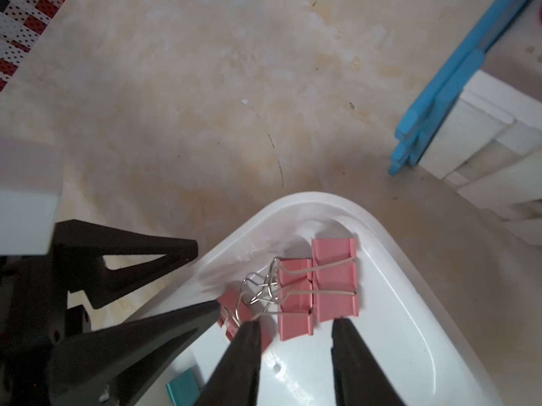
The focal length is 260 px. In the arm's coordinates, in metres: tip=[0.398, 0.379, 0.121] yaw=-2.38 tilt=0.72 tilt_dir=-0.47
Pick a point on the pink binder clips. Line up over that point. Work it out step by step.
Pink binder clips: pixel (314, 286)
Spot straight below the gripper: (330, 300)
Gap right in the image ≈ -0.010 m
Gap up in the image ≈ 0.008 m
Image right, in the arm's axes = (cos(yaw), sin(yaw)) = (cos(-2.38), sin(-2.38)) = (-0.724, -0.690)
Image up, in the arm's axes = (-sin(yaw), cos(yaw)) = (0.690, -0.724)
Move = gap right × image right + gap up × image up = -0.010 × (-0.724, -0.690) + 0.008 × (0.690, -0.724) = (0.013, 0.001) m
Goal = tip + move = (0.398, 0.379) + (0.013, 0.001) = (0.411, 0.380) m
Distance to move = √(0.013² + 0.001²) = 0.013 m
Lined up to begin with (within 0.02 m)? 0.013 < 0.02, so yes
